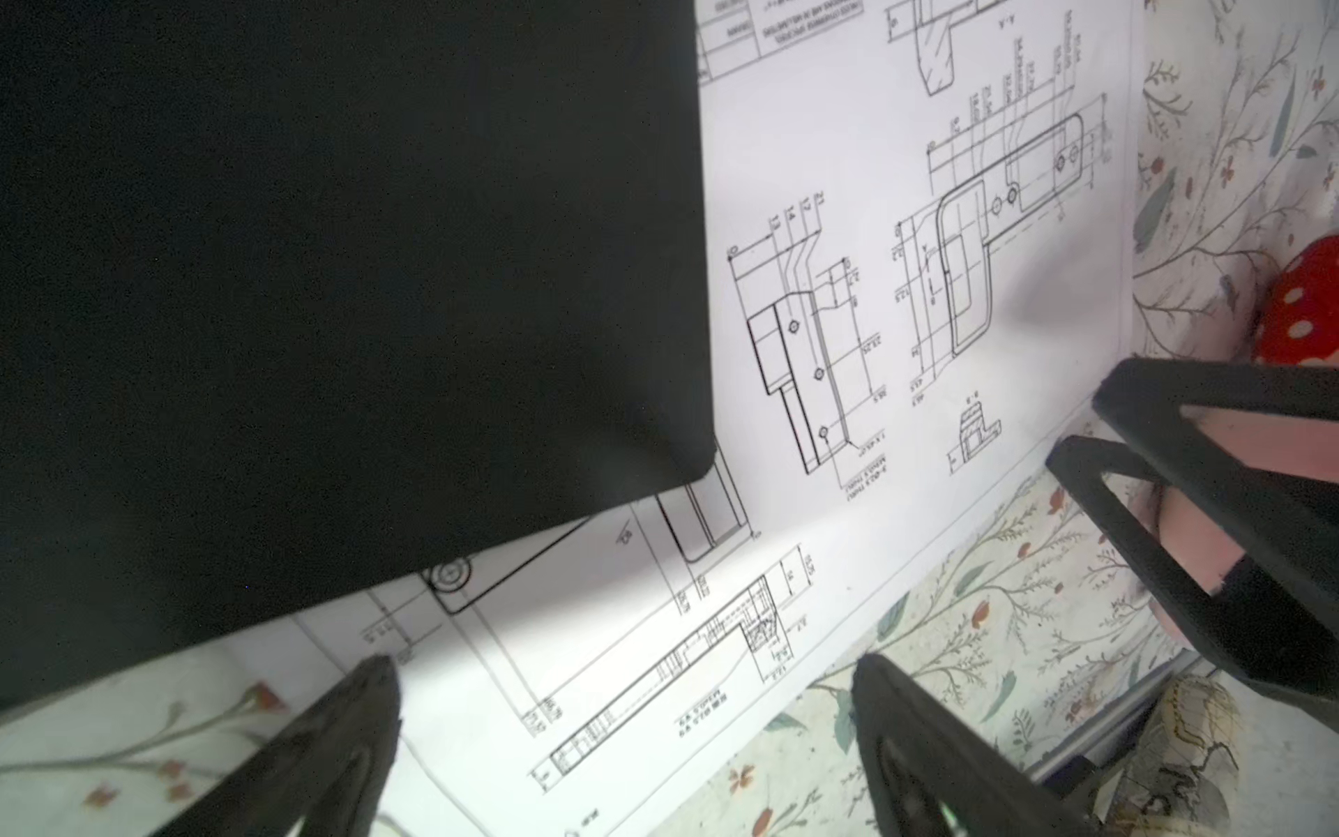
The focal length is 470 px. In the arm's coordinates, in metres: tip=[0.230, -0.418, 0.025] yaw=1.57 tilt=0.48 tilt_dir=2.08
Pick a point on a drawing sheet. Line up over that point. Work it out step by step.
Drawing sheet: at (918, 137)
Where the gripper would land: (589, 619)
Error right in the picture ≈ 0.092 m
Error up in the picture ≈ 0.109 m
Picture right, in the arm's axes = (cos(yaw), sin(yaw)) = (cos(1.57), sin(1.57)) = (0.001, 1.000)
Picture up, in the arm's axes = (-sin(yaw), cos(yaw)) = (-1.000, 0.001)
Move = error right × picture right + error up × picture up = 0.092 × (0.001, 1.000) + 0.109 × (-1.000, 0.001) = (-0.109, 0.092) m
New position = tip + move = (0.230, -0.418) + (-0.109, 0.092) = (0.121, -0.326) m
Distance to move = √((-0.109)² + 0.092²) = 0.143 m
Lined up before the move (within 0.02 m)? 0.143 ≥ 0.02, so no
